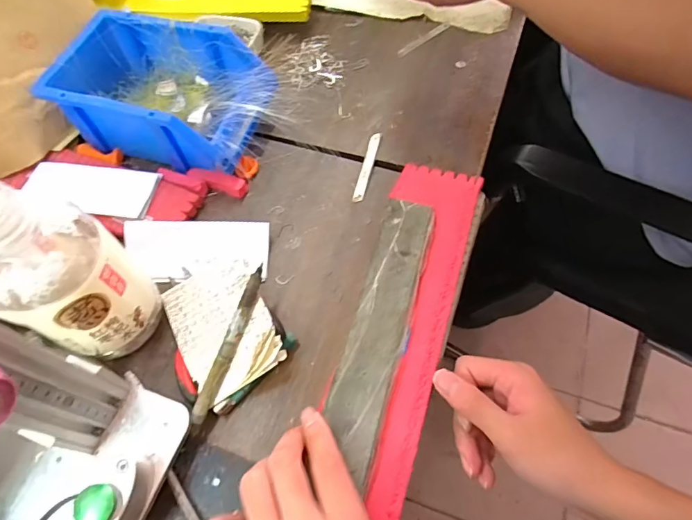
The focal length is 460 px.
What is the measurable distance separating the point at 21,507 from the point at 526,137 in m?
0.557

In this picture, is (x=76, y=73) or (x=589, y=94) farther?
(x=589, y=94)

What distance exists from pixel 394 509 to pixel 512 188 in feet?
1.287

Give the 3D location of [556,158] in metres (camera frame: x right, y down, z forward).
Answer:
(0.220, -0.106, 0.479)

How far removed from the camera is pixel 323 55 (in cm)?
50.1

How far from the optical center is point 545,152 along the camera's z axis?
0.482 metres

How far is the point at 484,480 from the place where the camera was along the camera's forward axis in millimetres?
306

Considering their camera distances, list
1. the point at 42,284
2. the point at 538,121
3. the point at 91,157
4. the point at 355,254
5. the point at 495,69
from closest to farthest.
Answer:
the point at 42,284 < the point at 355,254 < the point at 91,157 < the point at 495,69 < the point at 538,121

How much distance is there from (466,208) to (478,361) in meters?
0.137

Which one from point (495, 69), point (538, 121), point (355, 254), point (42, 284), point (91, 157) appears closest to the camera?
point (42, 284)

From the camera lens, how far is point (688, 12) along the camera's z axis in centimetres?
32.5

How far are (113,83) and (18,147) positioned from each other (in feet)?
0.338

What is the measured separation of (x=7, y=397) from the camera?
7.78 inches

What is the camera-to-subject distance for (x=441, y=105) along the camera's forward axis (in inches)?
18.08

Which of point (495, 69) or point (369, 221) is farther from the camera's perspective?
point (495, 69)

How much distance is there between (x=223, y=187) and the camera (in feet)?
1.375

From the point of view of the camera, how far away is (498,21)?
514 millimetres

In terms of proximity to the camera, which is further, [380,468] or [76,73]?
[76,73]

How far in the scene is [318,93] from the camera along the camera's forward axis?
1.570ft

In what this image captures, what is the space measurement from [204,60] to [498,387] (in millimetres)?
387

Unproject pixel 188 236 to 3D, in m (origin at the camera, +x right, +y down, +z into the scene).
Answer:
(-0.136, -0.020, 0.394)

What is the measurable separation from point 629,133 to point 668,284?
214 mm

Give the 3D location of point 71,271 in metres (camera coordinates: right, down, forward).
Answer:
(-0.158, 0.006, 0.261)
